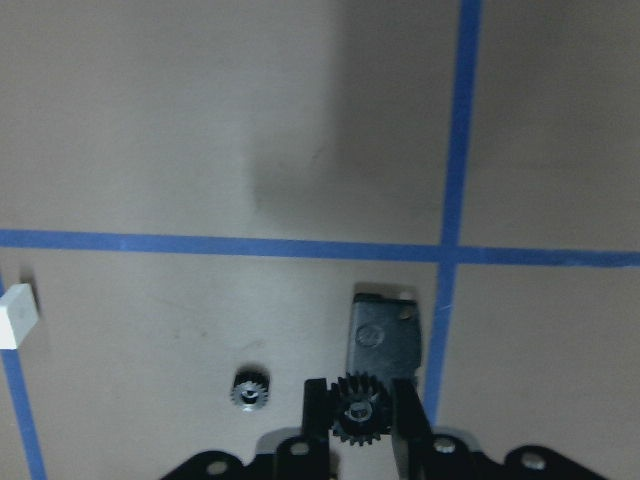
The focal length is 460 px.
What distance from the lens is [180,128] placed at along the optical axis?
0.213 metres

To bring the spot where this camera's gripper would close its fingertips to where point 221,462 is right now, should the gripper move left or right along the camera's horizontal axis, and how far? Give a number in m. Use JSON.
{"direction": "left", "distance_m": 0.035}

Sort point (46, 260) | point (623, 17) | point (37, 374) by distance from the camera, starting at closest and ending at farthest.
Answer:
point (623, 17), point (46, 260), point (37, 374)

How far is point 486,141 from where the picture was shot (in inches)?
8.72

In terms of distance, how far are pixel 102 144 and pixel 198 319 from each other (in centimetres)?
9.9

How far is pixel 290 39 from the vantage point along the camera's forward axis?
20.2 centimetres

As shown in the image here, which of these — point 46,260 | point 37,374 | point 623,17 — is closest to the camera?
point 623,17

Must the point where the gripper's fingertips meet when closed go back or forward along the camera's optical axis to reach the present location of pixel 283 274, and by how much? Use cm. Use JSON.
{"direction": "forward", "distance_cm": 8.0}

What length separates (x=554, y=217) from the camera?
0.237m

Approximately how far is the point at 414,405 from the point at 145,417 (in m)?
0.191

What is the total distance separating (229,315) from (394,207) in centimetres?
10.3

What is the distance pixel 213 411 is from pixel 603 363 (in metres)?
0.229

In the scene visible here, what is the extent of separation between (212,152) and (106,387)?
147mm

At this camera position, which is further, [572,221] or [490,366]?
[490,366]

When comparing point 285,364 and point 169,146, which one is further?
point 285,364

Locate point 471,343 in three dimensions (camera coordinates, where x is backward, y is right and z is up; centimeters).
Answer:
(-26.0, 8.3, -5.9)

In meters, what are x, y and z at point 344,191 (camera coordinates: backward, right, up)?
(-0.226, 0.010, 0.023)

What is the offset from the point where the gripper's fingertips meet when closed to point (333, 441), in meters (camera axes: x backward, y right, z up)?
(-0.123, -0.006, -0.066)

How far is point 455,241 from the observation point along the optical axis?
0.239 m

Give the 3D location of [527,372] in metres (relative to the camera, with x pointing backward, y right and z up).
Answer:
(-0.269, 0.118, -0.078)

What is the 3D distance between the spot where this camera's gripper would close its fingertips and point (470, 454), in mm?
56

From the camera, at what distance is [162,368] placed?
0.255 m

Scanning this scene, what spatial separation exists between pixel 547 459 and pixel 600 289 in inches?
7.13

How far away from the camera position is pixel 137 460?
277mm

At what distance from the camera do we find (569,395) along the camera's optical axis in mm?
277

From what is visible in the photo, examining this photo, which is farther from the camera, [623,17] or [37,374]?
[37,374]

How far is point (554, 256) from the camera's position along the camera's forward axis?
0.803 ft
